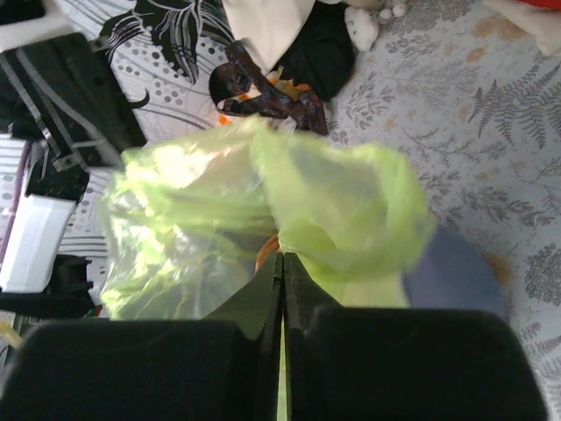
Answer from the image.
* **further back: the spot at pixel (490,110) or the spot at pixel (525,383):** the spot at pixel (490,110)
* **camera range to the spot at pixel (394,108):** 55.6 centimeters
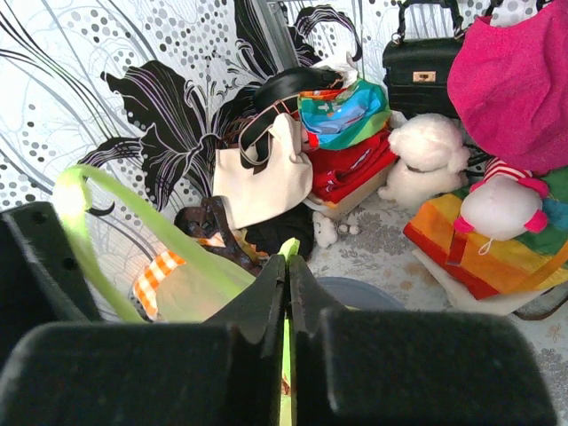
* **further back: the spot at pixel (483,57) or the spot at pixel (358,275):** the spot at pixel (358,275)
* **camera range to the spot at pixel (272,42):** 89.1 centimeters
